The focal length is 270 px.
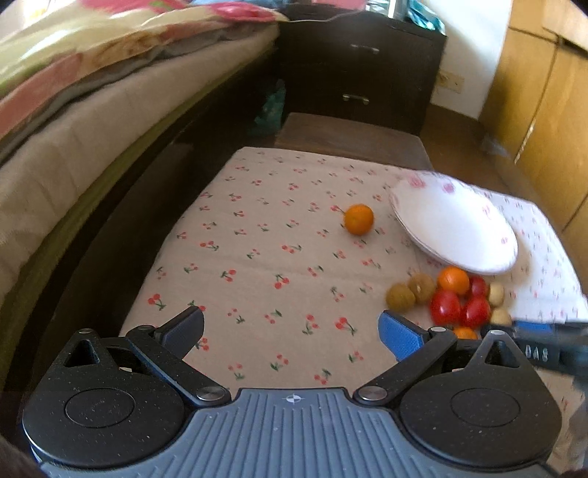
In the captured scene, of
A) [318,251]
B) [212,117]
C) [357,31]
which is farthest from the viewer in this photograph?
[357,31]

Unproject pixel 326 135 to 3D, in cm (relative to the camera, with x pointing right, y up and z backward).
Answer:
(5.8, 20.1, -45.6)

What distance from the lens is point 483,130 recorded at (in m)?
1.075

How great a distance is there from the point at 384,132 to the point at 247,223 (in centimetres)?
36.6

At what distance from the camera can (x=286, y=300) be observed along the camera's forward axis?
0.751 feet

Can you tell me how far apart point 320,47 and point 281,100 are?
9.30 inches

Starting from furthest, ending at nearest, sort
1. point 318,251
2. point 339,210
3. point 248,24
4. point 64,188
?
1. point 248,24
2. point 339,210
3. point 318,251
4. point 64,188

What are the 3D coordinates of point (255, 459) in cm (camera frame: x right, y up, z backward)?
(-0.7, -4.0, -4.0)

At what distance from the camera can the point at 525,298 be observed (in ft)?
0.798

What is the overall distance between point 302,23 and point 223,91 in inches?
21.83

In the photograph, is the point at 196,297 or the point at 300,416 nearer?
the point at 300,416

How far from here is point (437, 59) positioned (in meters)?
0.678

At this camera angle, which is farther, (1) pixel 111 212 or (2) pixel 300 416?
(1) pixel 111 212

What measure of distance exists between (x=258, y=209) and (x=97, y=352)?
25.3cm

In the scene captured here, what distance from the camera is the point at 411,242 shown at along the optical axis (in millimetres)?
295

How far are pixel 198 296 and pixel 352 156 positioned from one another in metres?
0.321

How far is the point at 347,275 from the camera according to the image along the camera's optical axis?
0.255 metres

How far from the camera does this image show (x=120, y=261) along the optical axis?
0.215 meters

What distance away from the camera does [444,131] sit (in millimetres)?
1178

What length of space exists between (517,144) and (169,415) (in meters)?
1.318

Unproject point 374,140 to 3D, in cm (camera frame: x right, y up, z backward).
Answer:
(14.8, 19.8, -46.1)

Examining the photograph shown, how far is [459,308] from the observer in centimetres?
21.2
